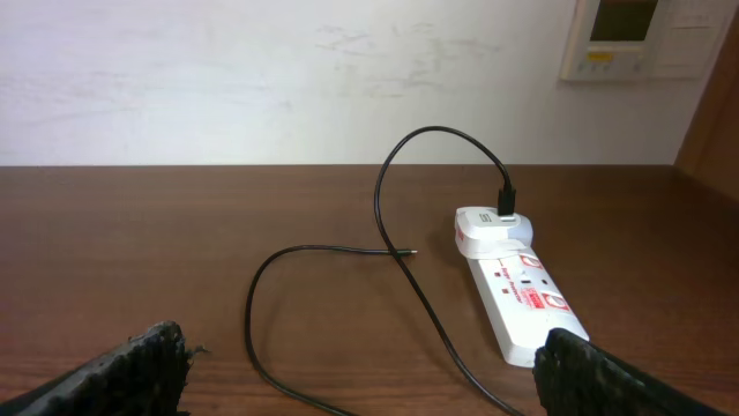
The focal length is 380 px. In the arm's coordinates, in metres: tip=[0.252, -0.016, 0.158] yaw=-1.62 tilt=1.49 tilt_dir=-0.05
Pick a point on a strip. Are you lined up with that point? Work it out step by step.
Strip: pixel (530, 303)
Going straight down, the gripper lands: below the picture
Gap right in the picture ≈ 0.138 m
Gap up in the picture ≈ 0.171 m
Picture right, in the arm's axes = (cos(yaw), sin(yaw)) = (cos(-1.62), sin(-1.62)) = (-0.049, -0.999)
Picture up, in the arm's axes = (-sin(yaw), cos(yaw)) = (0.999, -0.049)
Move = gap right × picture right + gap up × picture up = 0.138 × (-0.049, -0.999) + 0.171 × (0.999, -0.049) = (0.164, -0.146) m
Target = tip + move = (0.252, -0.016) + (0.164, -0.146) = (0.416, -0.162) m
Length of the move = √(0.164² + (-0.146)²) = 0.220 m
Lined up (within 0.02 m)? 0.220 ≥ 0.02, so no
